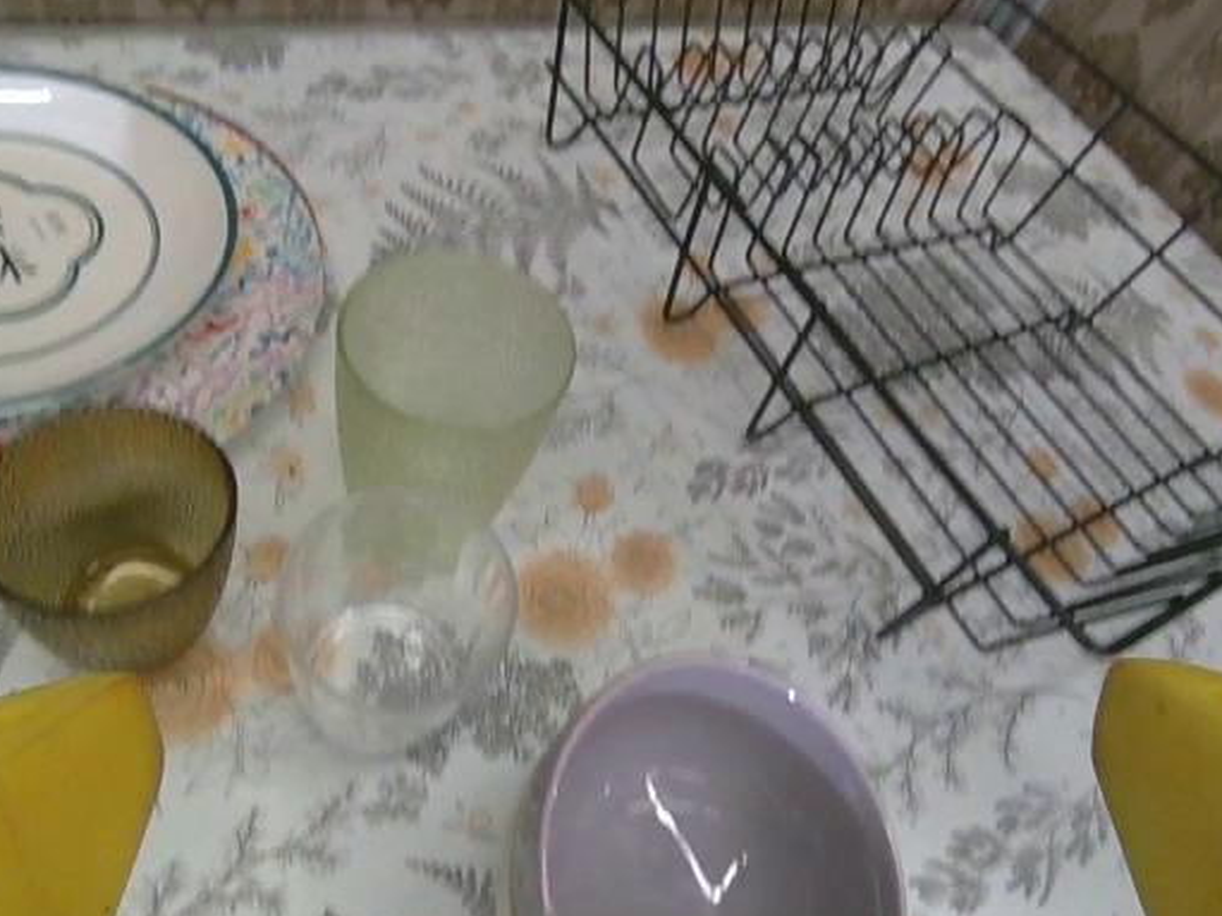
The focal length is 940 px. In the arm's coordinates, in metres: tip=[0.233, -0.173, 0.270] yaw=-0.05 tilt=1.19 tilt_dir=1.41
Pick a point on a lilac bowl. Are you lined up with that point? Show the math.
Lilac bowl: at (706, 814)
Where the gripper would land if lowered straight down: below the picture
Offset right in the picture ~ 0.094 m
Offset up in the picture ~ 0.058 m
Picture right, in the arm's axes = (cos(yaw), sin(yaw)) = (cos(-0.05), sin(-0.05)) = (0.999, -0.050)
Picture up, in the arm's axes = (-sin(yaw), cos(yaw)) = (0.050, 0.999)
Move = offset right * picture right + offset up * picture up = 0.094 * (0.999, -0.050) + 0.058 * (0.050, 0.999) = (0.097, 0.053) m
Target = tip + move = (0.233, -0.173) + (0.097, 0.053) = (0.330, -0.120) m
Length of the move = sqrt(0.097**2 + 0.053**2) = 0.111 m
Lined up (within 0.02 m)? 0.111 >= 0.02, so no
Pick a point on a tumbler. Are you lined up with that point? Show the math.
Tumbler: at (453, 369)
Where the gripper would land if lowered straight down: below the picture
Offset right in the picture ~ -0.013 m
Offset up in the picture ~ 0.178 m
Picture right, in the arm's axes = (cos(yaw), sin(yaw)) = (cos(-0.05), sin(-0.05)) = (0.999, -0.050)
Picture up, in the arm's axes = (-sin(yaw), cos(yaw)) = (0.050, 0.999)
Move = offset right * picture right + offset up * picture up = -0.013 * (0.999, -0.050) + 0.178 * (0.050, 0.999) = (-0.004, 0.178) m
Target = tip + move = (0.233, -0.173) + (-0.004, 0.178) = (0.229, 0.005) m
Length of the move = sqrt((-0.004)**2 + 0.178**2) = 0.178 m
Lined up (within 0.02 m)? 0.178 >= 0.02, so no
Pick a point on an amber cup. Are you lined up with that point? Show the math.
Amber cup: at (99, 534)
Where the gripper would land if lowered straight down: below the picture
Offset right in the picture ~ -0.126 m
Offset up in the picture ~ 0.141 m
Picture right, in the arm's axes = (cos(yaw), sin(yaw)) = (cos(-0.05), sin(-0.05)) = (0.999, -0.050)
Picture up, in the arm's axes = (-sin(yaw), cos(yaw)) = (0.050, 0.999)
Move = offset right * picture right + offset up * picture up = -0.126 * (0.999, -0.050) + 0.141 * (0.050, 0.999) = (-0.119, 0.147) m
Target = tip + move = (0.233, -0.173) + (-0.119, 0.147) = (0.114, -0.026) m
Length of the move = sqrt((-0.119)**2 + 0.147**2) = 0.189 m
Lined up (within 0.02 m)? 0.189 >= 0.02, so no
